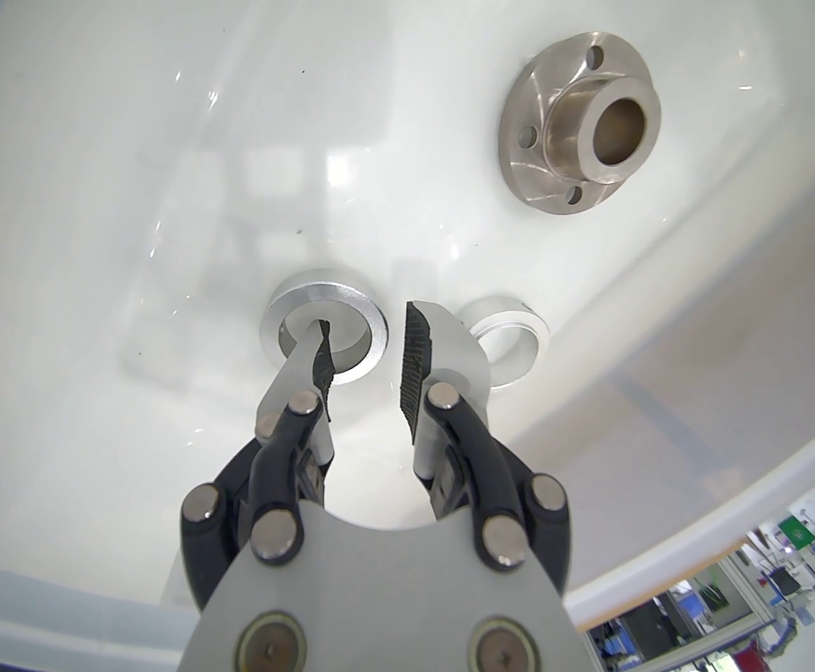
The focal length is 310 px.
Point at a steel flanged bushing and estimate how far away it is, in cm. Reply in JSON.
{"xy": [581, 115], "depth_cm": 7.7}
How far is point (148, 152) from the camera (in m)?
0.087
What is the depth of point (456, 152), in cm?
10.0
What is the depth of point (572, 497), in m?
0.166
